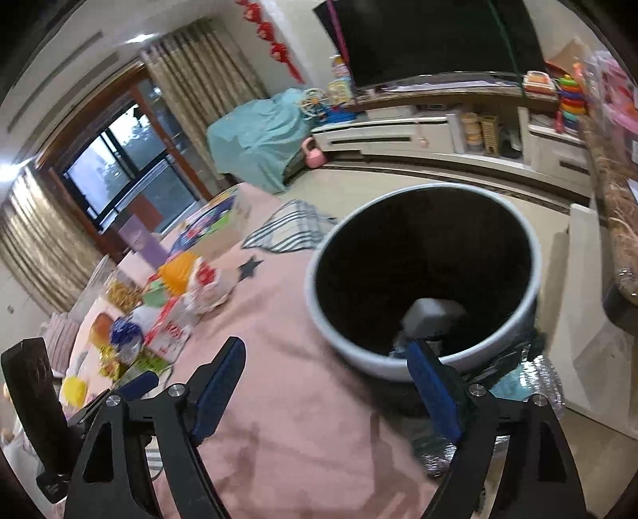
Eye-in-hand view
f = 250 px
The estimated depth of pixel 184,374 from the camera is 0.250 m.
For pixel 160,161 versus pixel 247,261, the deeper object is pixel 160,161.
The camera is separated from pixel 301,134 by 1.692 m.
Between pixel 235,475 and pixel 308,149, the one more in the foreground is pixel 235,475.
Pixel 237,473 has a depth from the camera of 0.144 m.
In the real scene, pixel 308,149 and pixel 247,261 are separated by 1.755 m, point to point.
